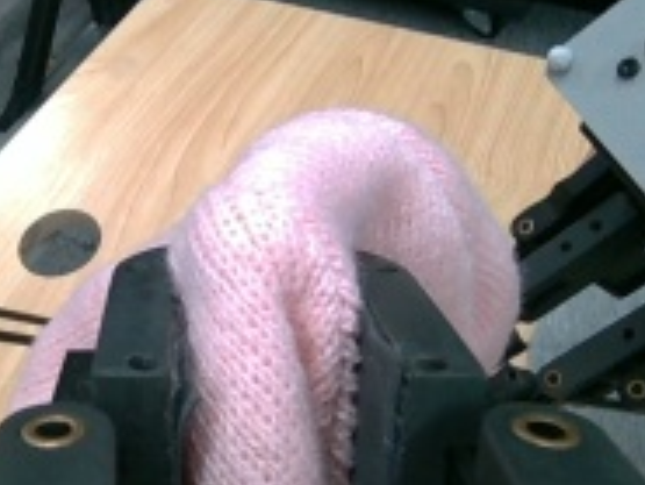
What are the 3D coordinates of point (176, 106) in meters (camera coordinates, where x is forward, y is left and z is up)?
(0.493, 0.097, 0.090)

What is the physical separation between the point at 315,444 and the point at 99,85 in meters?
0.469

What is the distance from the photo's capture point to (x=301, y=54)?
52.2 centimetres

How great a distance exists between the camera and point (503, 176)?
450 mm

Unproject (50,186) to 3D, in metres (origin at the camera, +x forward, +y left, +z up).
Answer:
(0.451, 0.169, 0.035)

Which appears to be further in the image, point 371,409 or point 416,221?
point 416,221

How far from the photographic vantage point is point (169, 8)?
22.05 inches

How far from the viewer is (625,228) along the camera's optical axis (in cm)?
23.4

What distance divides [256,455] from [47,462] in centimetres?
2.5

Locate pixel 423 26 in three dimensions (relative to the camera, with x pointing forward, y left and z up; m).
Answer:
(1.516, -0.183, 0.411)

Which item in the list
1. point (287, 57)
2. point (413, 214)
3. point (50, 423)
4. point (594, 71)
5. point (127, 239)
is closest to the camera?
point (50, 423)

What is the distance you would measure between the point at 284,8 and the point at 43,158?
20.7 cm

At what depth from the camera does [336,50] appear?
52.3 cm

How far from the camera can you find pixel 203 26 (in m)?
0.544

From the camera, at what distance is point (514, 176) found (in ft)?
1.477

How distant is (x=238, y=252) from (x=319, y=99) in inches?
16.18

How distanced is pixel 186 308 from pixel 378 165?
42 mm

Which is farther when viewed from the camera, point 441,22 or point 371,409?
point 441,22

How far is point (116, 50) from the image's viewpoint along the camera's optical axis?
531mm

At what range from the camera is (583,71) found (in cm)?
18.9

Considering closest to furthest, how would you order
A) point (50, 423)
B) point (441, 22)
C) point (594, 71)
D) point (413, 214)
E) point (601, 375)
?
1. point (50, 423)
2. point (413, 214)
3. point (594, 71)
4. point (601, 375)
5. point (441, 22)

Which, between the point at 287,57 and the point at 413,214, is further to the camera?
the point at 287,57
